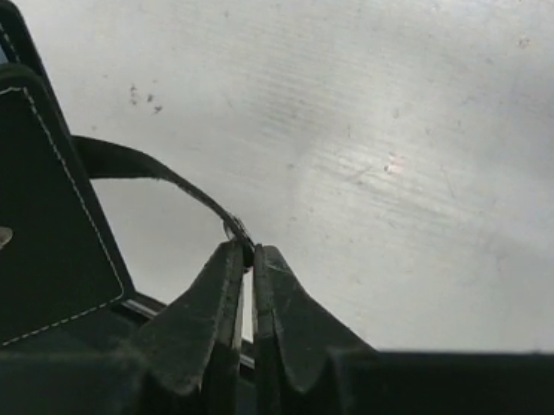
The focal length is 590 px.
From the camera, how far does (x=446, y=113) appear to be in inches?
10.52

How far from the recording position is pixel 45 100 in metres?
0.106

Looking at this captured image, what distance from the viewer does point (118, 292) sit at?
0.583 feet

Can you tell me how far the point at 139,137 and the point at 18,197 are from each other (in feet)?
0.689

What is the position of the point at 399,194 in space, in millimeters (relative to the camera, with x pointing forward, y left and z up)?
(285, -59, 7)

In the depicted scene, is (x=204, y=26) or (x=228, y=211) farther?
(x=228, y=211)

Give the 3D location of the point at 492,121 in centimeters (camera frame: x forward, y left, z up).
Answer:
(26.1, -9.5, 3.8)

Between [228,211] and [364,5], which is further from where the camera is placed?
[228,211]

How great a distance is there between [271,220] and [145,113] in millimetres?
93

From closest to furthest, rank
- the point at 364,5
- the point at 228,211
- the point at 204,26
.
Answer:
1. the point at 364,5
2. the point at 204,26
3. the point at 228,211

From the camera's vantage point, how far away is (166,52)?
30.9 centimetres

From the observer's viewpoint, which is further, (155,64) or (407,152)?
(155,64)

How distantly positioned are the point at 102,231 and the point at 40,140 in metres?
0.041

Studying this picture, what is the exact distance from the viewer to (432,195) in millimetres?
279

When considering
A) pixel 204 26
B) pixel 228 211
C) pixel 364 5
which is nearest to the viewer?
pixel 364 5

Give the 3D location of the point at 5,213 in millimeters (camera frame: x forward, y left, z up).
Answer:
(126, 60, -1)

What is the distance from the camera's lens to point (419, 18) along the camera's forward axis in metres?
0.260

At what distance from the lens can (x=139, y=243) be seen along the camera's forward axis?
34.8 centimetres

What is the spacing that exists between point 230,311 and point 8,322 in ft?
0.302

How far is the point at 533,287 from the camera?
274 millimetres

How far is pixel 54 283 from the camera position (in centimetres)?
15.9

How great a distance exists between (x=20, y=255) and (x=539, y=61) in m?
0.217

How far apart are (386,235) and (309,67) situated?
0.091 m
